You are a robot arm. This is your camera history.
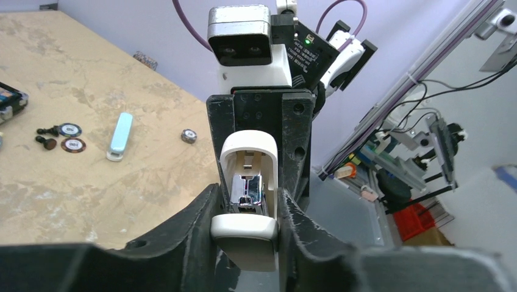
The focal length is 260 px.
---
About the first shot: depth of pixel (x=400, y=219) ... 275.5 centimeters
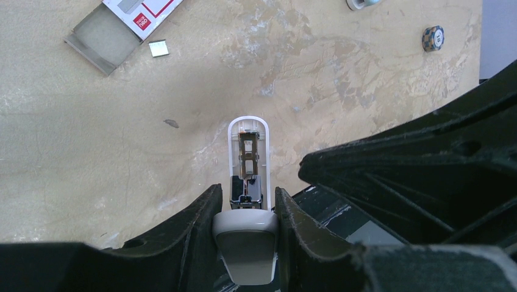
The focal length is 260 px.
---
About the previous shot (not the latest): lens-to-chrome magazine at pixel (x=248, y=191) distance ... 12.6 centimeters
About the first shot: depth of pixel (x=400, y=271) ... 3.2 centimeters
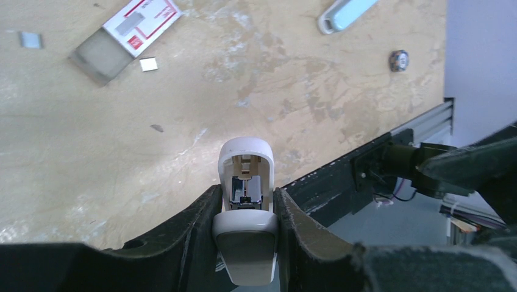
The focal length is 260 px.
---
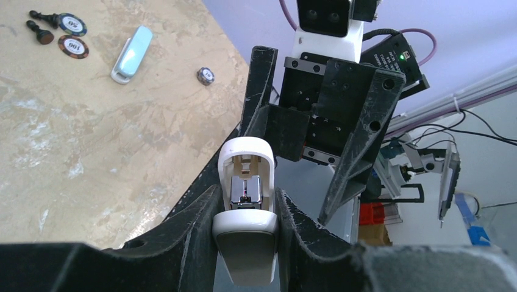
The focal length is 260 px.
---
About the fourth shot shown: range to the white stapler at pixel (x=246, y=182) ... 12.7 centimeters
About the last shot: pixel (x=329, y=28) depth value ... 21.5 centimeters
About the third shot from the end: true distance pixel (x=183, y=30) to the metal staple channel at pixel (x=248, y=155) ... 14.3 centimeters
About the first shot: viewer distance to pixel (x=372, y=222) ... 87.9 centimeters
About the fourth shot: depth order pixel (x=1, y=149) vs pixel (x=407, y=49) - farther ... pixel (x=1, y=149)
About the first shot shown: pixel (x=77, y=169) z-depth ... 47.6 centimeters
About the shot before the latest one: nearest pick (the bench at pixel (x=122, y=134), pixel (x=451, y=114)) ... the bench at pixel (x=122, y=134)
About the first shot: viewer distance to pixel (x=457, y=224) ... 247.7 centimeters
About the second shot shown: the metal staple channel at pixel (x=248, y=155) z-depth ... 17.9 centimeters
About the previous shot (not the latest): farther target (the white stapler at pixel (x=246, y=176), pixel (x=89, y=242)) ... pixel (x=89, y=242)
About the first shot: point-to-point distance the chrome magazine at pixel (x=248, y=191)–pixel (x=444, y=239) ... 288.5 centimeters
